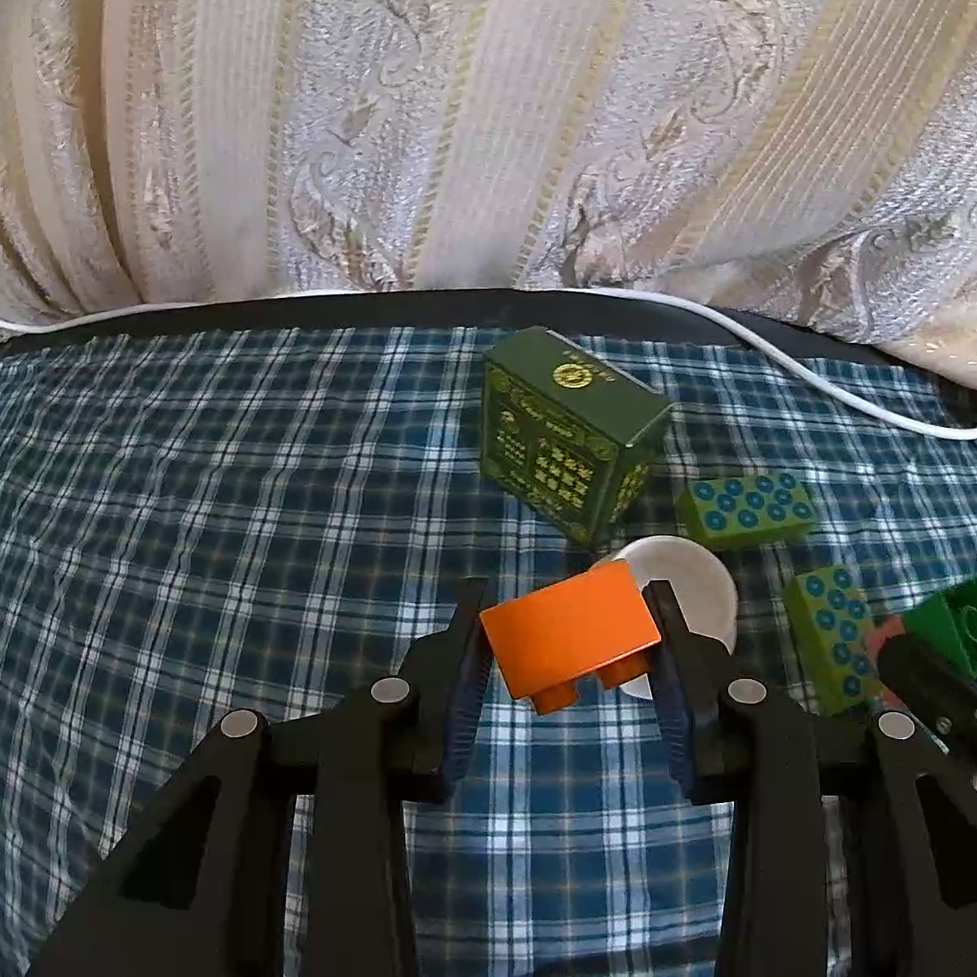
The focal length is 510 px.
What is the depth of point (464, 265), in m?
0.305
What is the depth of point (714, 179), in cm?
24.6
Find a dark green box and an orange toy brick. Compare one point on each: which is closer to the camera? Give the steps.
Dark green box: pixel (570, 430), depth ≈ 17.1 cm
Orange toy brick: pixel (570, 629), depth ≈ 9.5 cm
Compare the depths: 9.5 < 17.1
Closer to the camera: orange toy brick
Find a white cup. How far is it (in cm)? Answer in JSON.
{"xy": [704, 587], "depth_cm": 17.8}
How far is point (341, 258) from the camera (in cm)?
29.6
